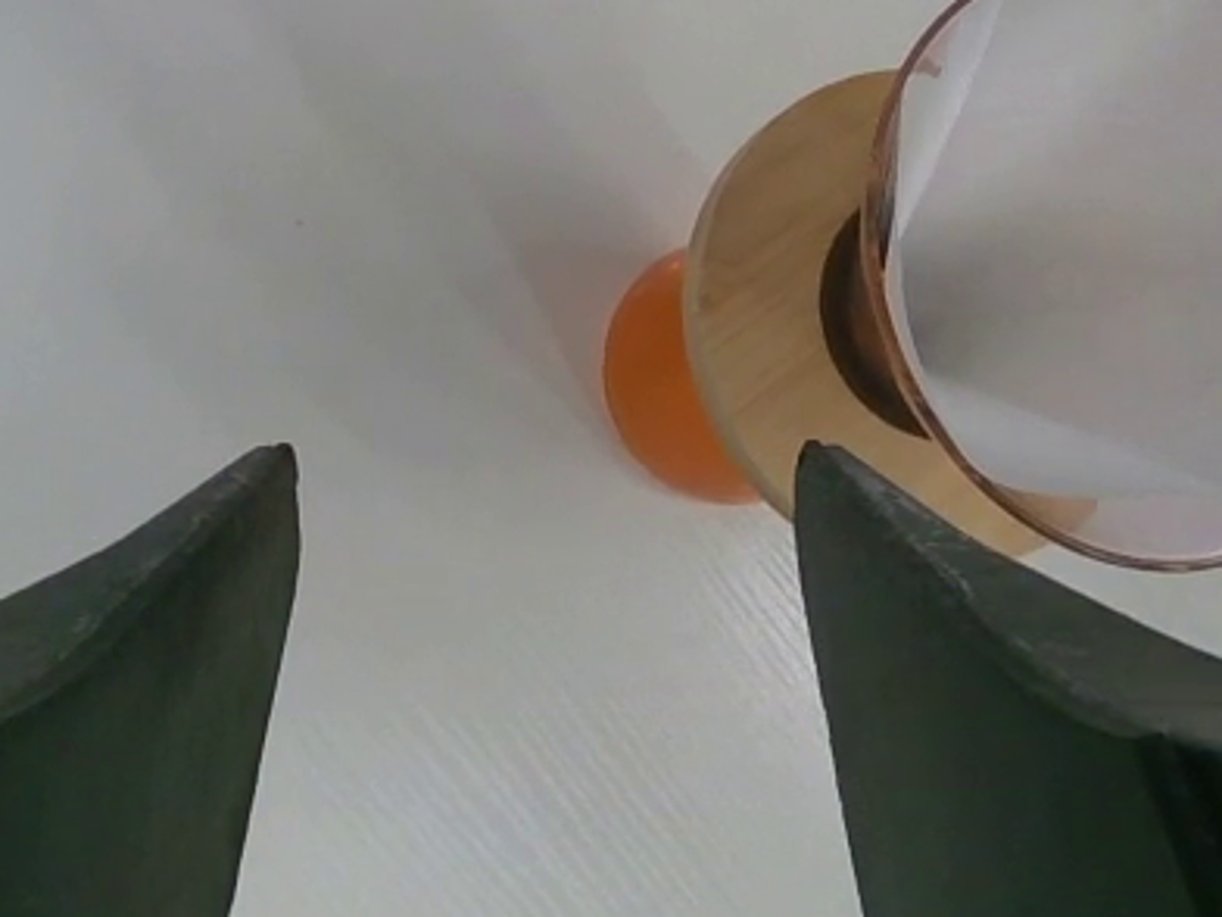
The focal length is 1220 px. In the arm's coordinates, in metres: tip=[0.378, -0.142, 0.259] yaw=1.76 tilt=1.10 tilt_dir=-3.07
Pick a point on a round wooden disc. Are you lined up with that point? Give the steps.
Round wooden disc: at (780, 204)
Going straight down, the gripper lands at: (389, 536)
Offset right in the picture ≈ 0.078 m
Offset up in the picture ≈ 0.072 m
Picture right, in the arm's axes = (cos(yaw), sin(yaw)) = (cos(1.76), sin(1.76)) = (-0.188, 0.982)
Picture up, in the arm's axes = (-sin(yaw), cos(yaw)) = (-0.982, -0.188)
Move = offset right × picture right + offset up × picture up = 0.078 × (-0.188, 0.982) + 0.072 × (-0.982, -0.188) = (-0.085, 0.063) m
Goal = tip + move = (0.378, -0.142) + (-0.085, 0.063) = (0.293, -0.079) m
Length of the move = √((-0.085)² + 0.063²) = 0.106 m
Lined up (within 0.02 m)? 0.106 ≥ 0.02, so no
